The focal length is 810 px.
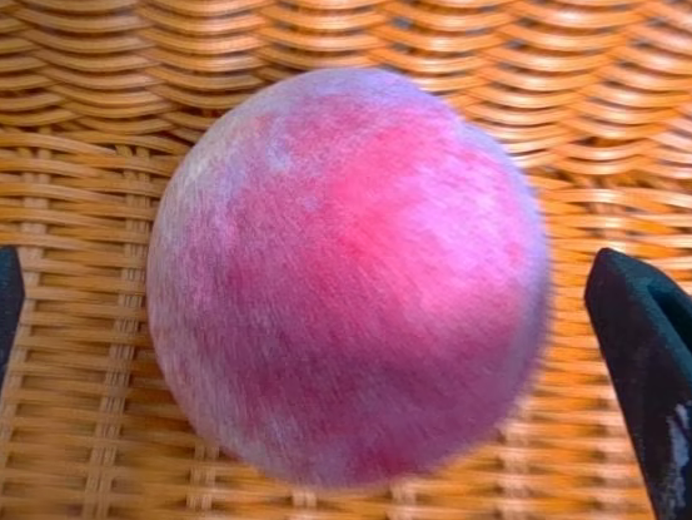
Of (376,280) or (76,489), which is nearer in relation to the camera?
(376,280)

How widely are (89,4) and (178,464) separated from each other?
0.325 ft

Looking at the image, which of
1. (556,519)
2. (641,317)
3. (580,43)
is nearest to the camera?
(641,317)

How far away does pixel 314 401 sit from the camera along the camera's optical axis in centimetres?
12.4

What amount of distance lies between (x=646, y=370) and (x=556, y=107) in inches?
3.35

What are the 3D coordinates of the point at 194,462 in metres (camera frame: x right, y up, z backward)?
(-0.035, -0.046, -0.180)

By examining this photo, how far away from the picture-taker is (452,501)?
18.8 centimetres

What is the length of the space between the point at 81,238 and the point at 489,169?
0.100 metres

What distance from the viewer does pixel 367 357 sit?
0.122 meters

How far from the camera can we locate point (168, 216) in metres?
0.134

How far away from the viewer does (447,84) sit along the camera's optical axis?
0.573 ft

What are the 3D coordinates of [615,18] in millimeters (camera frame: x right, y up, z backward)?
(48, 43, -158)

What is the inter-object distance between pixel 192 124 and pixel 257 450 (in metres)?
0.086

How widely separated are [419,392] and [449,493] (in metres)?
0.073

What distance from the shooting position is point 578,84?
0.176 meters

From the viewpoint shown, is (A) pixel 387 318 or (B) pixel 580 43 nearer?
(A) pixel 387 318

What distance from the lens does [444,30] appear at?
15.8cm

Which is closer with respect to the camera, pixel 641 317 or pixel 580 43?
pixel 641 317

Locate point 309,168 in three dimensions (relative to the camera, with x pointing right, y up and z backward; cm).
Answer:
(-0.6, 1.3, -12.2)

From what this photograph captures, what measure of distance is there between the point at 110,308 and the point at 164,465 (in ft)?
0.125

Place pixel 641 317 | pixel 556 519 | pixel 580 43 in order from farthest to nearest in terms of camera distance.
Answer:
pixel 556 519 > pixel 580 43 > pixel 641 317

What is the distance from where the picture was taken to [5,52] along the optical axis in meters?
0.161

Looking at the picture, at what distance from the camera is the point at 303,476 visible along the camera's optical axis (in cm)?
13.1
